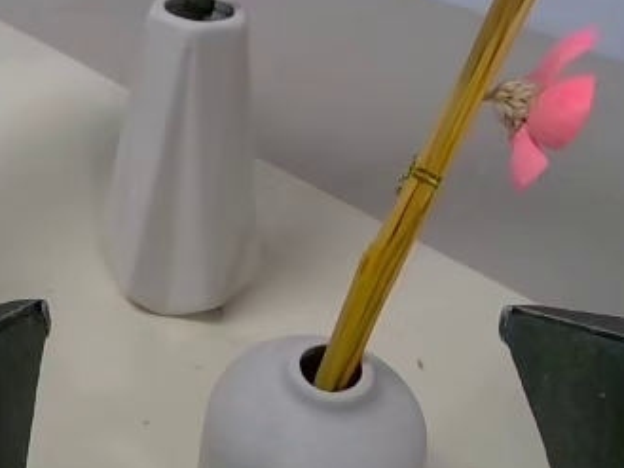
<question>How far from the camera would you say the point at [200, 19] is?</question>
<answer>about 310 mm</answer>
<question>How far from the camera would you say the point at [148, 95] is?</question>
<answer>about 310 mm</answer>
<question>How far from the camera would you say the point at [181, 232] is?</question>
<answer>about 332 mm</answer>
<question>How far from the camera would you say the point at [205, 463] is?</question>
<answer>about 235 mm</answer>
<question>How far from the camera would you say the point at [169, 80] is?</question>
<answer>about 301 mm</answer>
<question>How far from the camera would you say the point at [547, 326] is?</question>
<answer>about 96 mm</answer>
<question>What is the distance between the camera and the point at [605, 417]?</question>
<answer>about 84 mm</answer>
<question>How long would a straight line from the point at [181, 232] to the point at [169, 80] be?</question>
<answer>about 69 mm</answer>
